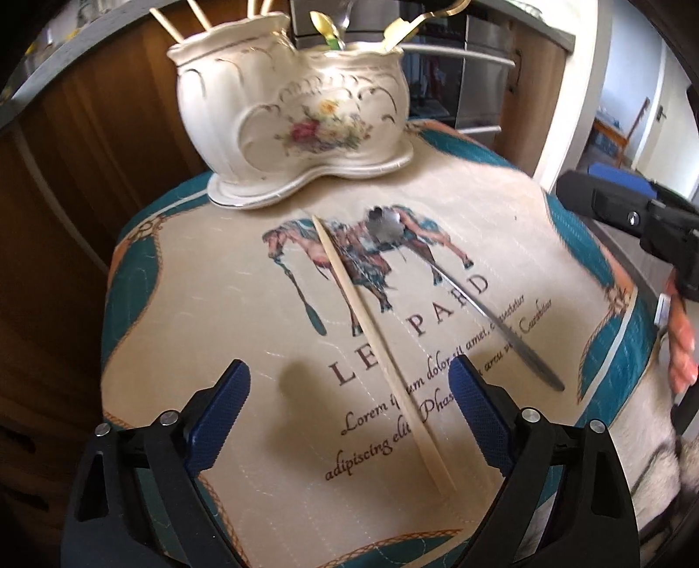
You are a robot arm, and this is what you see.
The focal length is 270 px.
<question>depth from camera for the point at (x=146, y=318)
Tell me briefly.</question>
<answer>That's 15.2 cm.</answer>
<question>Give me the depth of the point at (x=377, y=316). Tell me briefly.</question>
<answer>It's 15.0 cm away.</answer>
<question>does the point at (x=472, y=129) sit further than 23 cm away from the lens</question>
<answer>Yes</answer>
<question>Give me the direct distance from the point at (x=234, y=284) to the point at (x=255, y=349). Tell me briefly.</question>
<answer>That's roughly 5.1 cm.</answer>
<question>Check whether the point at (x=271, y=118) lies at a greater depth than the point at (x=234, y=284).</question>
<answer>No</answer>
